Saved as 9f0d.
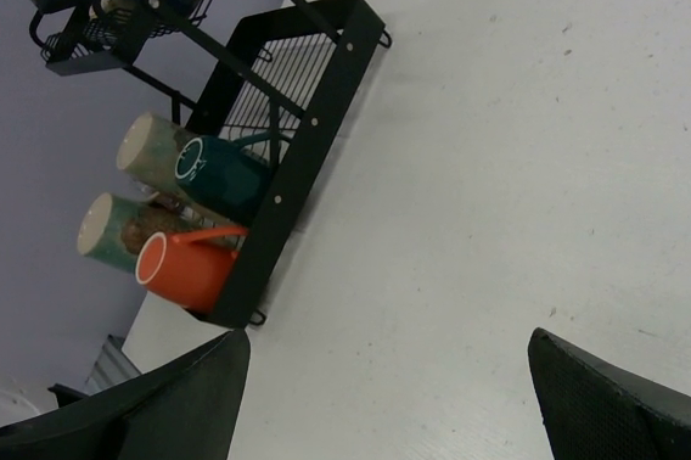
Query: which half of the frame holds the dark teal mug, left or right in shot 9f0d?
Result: Left
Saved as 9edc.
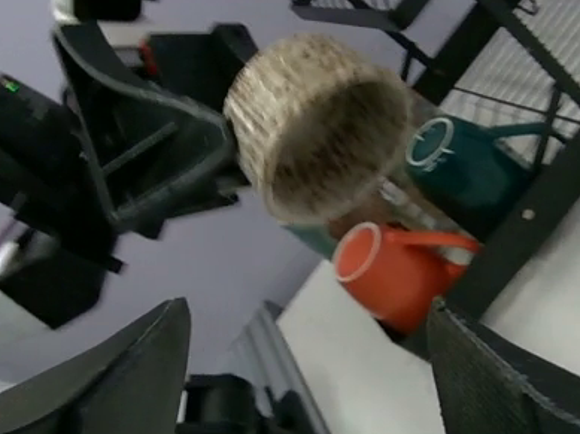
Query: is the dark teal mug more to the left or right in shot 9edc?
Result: Right
